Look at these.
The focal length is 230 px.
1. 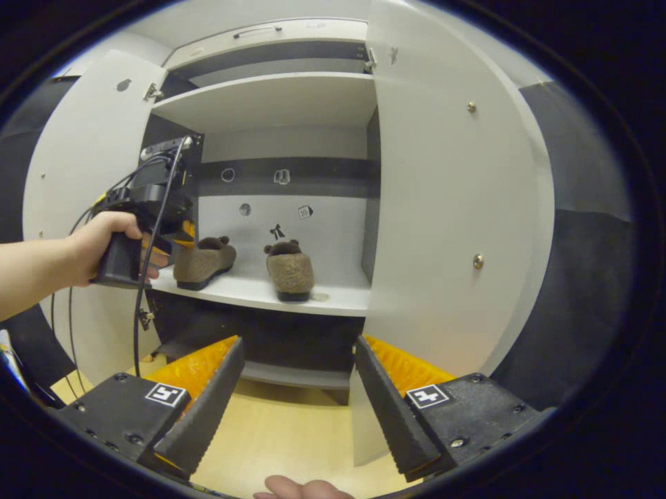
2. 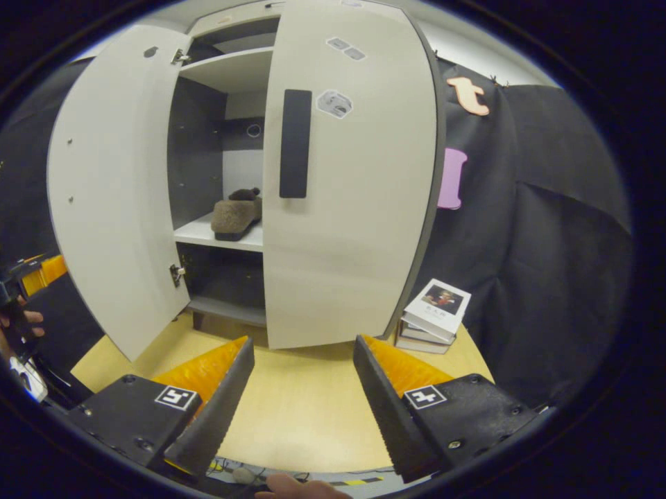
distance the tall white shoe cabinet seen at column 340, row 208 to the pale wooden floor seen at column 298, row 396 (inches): 17.1
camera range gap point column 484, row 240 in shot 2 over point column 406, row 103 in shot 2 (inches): 23.1
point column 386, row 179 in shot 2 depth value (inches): 11.9
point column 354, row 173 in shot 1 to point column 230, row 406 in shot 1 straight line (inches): 28.8
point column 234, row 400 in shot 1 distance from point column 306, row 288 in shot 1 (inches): 14.9
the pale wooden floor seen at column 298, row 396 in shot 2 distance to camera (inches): 14.7
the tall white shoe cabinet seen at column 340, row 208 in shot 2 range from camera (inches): 12.5
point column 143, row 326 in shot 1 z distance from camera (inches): 12.5
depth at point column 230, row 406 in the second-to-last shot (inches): 13.4
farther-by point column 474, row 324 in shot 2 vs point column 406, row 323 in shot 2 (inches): 16.8
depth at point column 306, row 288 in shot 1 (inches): 13.2
